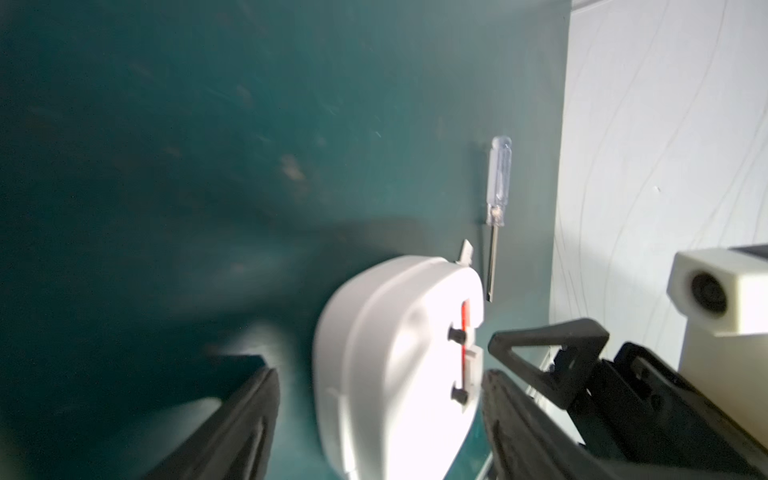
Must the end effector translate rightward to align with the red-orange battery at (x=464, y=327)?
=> Yes.
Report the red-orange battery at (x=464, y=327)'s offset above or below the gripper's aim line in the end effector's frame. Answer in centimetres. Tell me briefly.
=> Shift 2.0 centimetres down.
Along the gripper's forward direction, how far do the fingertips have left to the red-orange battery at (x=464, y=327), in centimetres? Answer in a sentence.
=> The remaining forward travel before the fingers are even with the red-orange battery at (x=464, y=327) is 4.6 centimetres.
